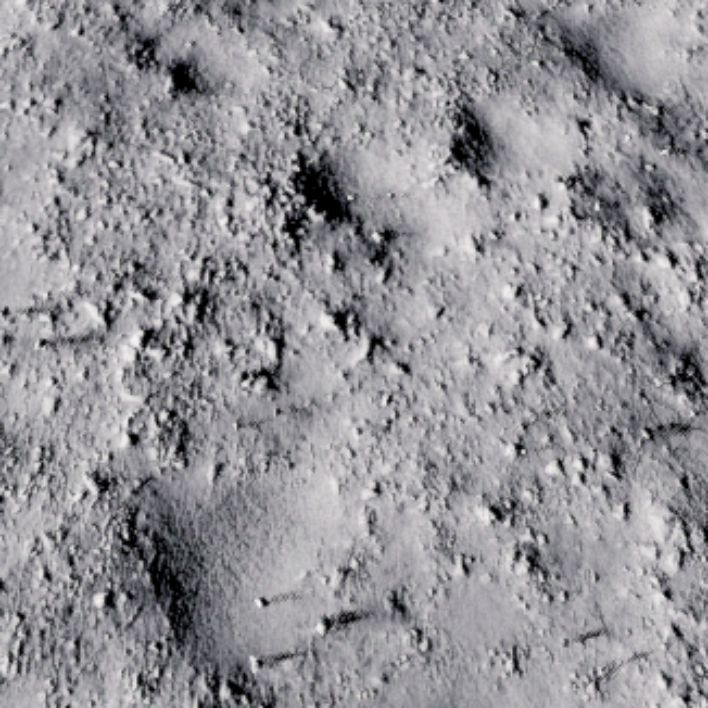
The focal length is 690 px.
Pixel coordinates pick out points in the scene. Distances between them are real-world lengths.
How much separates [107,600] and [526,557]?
1.97 m

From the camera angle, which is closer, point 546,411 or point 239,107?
point 546,411

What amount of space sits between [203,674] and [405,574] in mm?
977

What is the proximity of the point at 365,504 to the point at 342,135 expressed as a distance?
7.62ft

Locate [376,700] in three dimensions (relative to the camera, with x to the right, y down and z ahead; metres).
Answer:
(0.12, 1.49, 3.30)

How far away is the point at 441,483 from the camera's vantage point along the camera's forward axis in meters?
3.61

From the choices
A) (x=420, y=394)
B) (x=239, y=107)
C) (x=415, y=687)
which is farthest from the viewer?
(x=239, y=107)

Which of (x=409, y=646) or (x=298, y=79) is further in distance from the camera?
(x=298, y=79)

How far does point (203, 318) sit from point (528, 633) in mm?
2313

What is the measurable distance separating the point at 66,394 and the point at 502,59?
350cm

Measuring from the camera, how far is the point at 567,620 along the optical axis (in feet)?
11.1

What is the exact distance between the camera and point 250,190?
430 cm

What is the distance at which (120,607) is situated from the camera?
137 inches

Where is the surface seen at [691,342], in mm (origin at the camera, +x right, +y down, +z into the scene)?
(1915, -77, 3810)

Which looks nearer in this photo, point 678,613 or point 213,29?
point 678,613

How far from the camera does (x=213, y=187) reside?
14.2ft

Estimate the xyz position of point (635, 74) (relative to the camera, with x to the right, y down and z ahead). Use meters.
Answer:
(1.97, -1.96, 4.49)

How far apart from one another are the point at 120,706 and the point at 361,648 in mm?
1053

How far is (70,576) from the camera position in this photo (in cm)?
355

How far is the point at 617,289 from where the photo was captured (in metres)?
3.94

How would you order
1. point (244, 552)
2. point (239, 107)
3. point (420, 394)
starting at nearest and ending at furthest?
point (244, 552), point (420, 394), point (239, 107)

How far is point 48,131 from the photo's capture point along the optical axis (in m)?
4.53

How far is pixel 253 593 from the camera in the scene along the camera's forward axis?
137 inches
